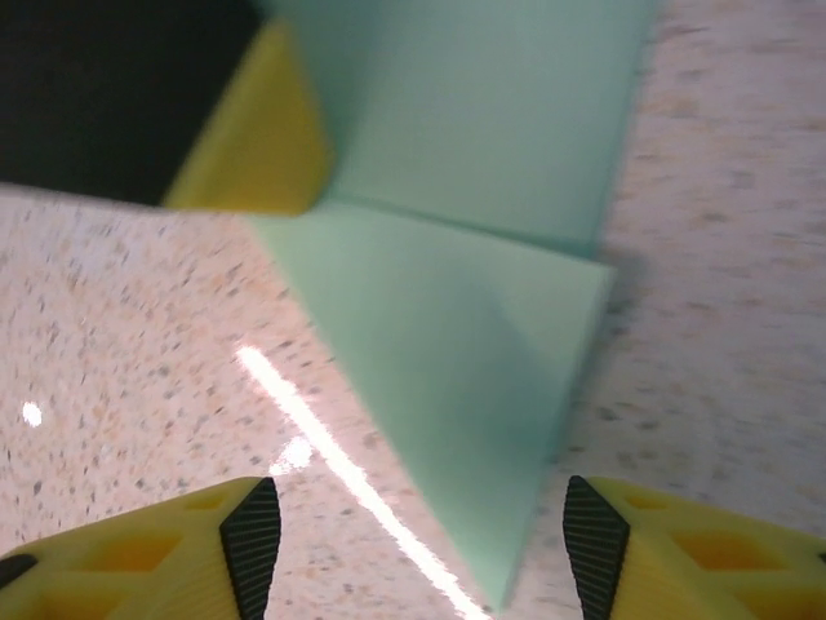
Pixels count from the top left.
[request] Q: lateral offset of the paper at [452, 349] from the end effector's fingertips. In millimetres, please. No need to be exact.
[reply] 9 millimeters to the right
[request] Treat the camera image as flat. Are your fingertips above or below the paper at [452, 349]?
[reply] below
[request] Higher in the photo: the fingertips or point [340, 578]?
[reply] the fingertips
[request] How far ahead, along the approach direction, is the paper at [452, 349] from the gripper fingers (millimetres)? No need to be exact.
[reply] 54 millimeters
